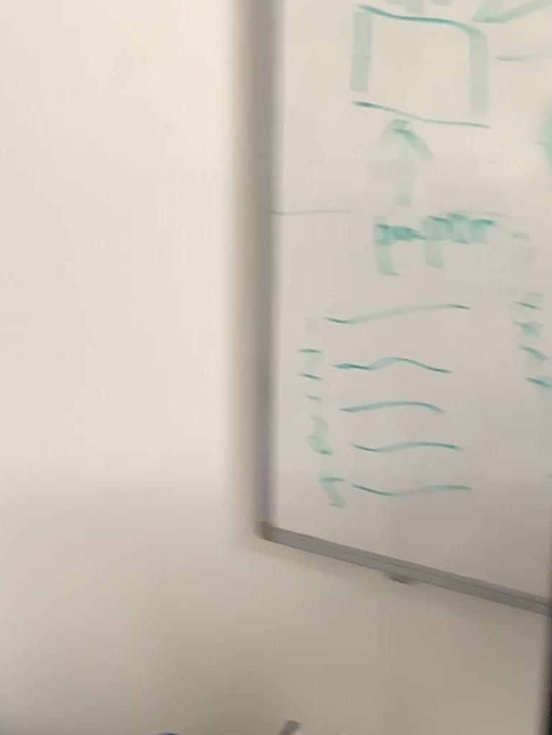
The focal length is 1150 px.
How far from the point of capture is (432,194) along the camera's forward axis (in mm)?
940

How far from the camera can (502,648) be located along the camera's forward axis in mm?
1067

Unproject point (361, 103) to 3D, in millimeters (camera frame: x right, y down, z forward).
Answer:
(71, -219, 940)

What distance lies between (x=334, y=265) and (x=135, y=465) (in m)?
0.34

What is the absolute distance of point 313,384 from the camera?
105 cm

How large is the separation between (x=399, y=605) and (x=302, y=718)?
191 millimetres

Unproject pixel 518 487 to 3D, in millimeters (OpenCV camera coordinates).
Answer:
(207, 101, 992)

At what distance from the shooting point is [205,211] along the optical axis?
106 cm

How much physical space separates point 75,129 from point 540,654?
25.4 inches

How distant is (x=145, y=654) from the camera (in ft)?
4.20

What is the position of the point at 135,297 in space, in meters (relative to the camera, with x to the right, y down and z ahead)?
(-0.14, -0.07, 1.13)

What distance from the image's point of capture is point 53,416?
1.23 m

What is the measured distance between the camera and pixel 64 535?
1278 millimetres

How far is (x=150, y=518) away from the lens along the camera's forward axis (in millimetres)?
1212

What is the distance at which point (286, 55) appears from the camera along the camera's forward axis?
0.96 metres
